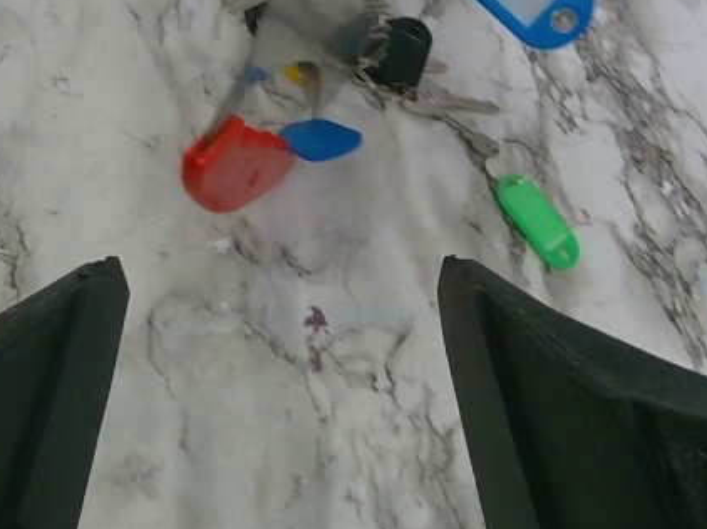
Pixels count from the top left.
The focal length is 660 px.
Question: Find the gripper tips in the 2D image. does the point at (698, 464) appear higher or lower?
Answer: In the 2D image, the point at (698, 464) appears lower than the gripper tips.

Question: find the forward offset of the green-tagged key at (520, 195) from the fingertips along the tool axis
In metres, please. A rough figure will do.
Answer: Looks like 0.11 m.

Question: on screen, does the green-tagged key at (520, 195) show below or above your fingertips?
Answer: In the picture, the green-tagged key at (520, 195) is above the fingertips.

